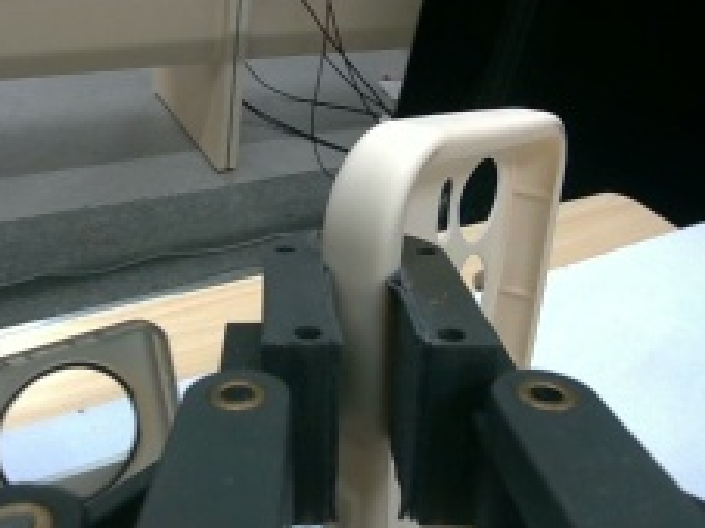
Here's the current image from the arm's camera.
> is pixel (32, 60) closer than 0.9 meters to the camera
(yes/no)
No
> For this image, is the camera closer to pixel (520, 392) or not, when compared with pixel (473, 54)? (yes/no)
Yes
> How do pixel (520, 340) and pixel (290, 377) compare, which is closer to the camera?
Pixel (290, 377).
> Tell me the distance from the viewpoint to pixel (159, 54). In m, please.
About 1.60 meters from the camera.
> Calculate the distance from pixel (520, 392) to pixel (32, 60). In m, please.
Around 1.64 meters, point to point.
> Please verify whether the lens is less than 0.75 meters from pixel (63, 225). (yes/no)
No
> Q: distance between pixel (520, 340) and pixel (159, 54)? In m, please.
Just about 1.59 meters.
